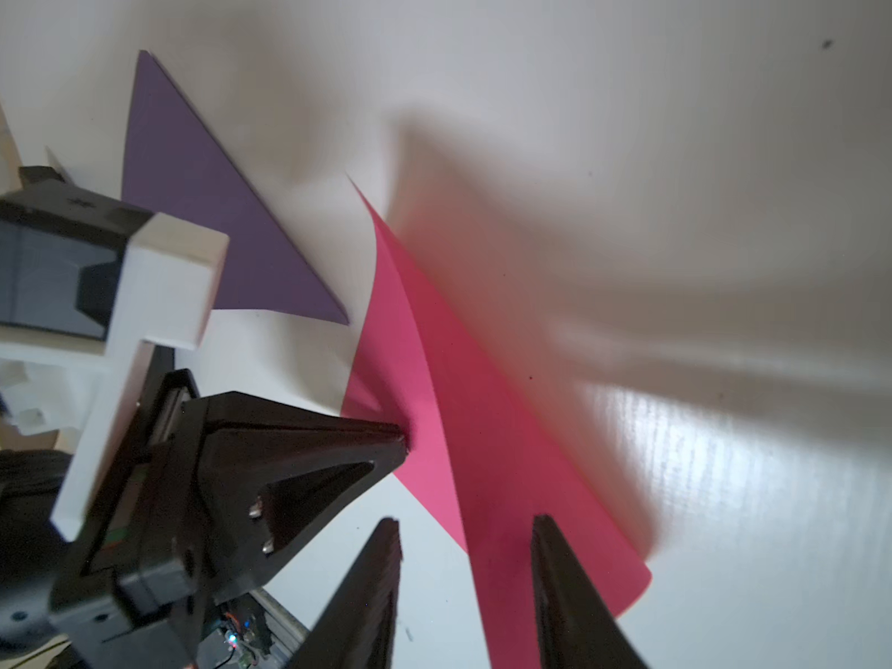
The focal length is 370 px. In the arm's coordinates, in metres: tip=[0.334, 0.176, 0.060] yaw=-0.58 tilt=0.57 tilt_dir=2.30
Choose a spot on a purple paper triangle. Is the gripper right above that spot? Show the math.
Purple paper triangle: pixel (182, 177)
Spot straight below the gripper: (514, 468)
Offset right in the image ≈ -0.221 m
Offset up in the image ≈ 0.086 m
Image right, in the arm's axes = (cos(yaw), sin(yaw)) = (cos(-0.58), sin(-0.58)) = (0.836, -0.548)
Image up, in the arm's axes = (-sin(yaw), cos(yaw)) = (0.548, 0.836)
Move = offset right × image right + offset up × image up = -0.221 × (0.836, -0.548) + 0.086 × (0.548, 0.836) = (-0.138, 0.193) m
New position = tip + move = (0.334, 0.176) + (-0.138, 0.193) = (0.196, 0.369) m
Distance to move = √((-0.138)² + 0.193²) = 0.237 m
Lined up (within 0.02 m)? 0.237 ≥ 0.02, so no
